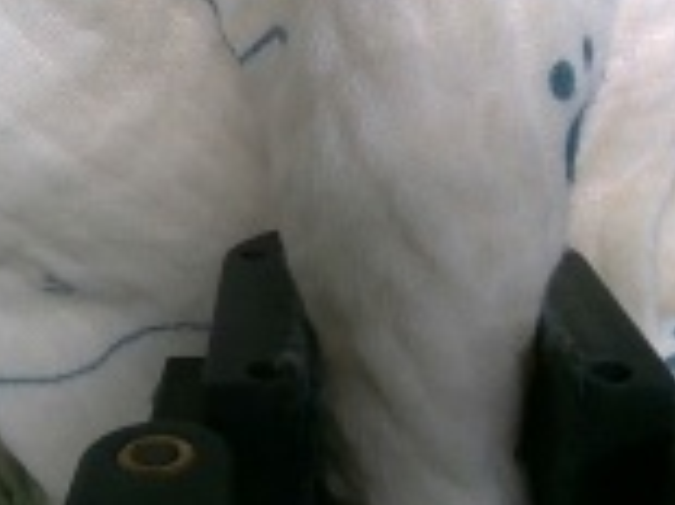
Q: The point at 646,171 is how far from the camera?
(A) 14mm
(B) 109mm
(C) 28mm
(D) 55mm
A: (B) 109mm
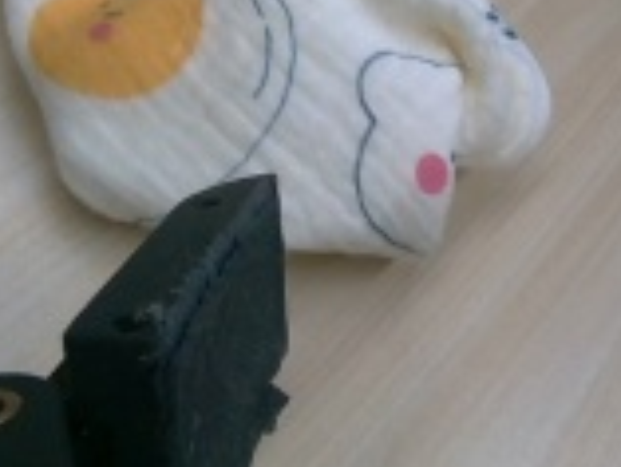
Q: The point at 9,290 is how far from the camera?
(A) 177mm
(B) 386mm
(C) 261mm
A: (A) 177mm
